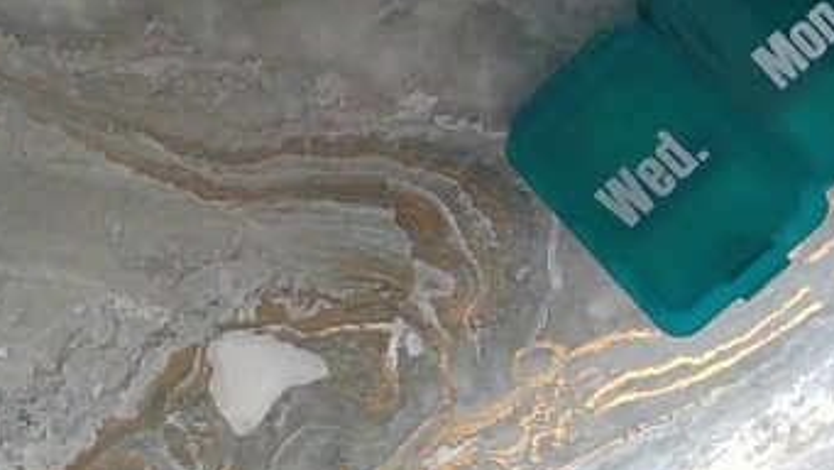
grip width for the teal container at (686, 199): 28 mm
